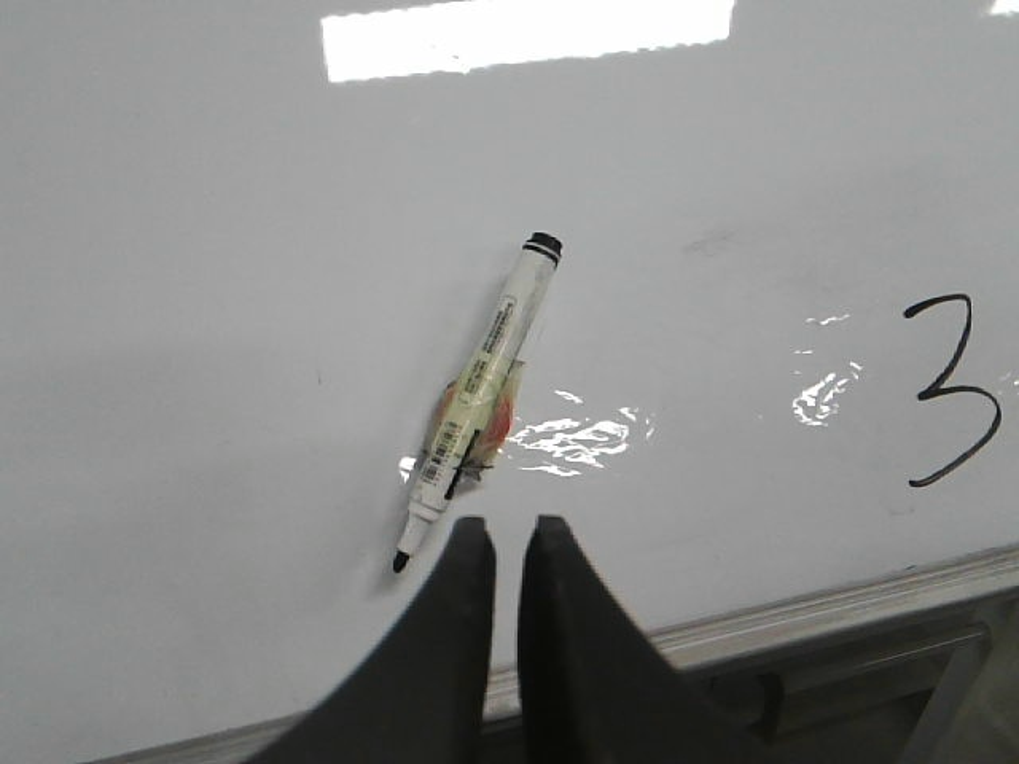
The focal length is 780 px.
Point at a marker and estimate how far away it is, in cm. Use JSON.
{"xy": [468, 413], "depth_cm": 28.5}
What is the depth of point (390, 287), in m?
0.31
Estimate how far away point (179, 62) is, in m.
0.29
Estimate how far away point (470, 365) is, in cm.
29.1
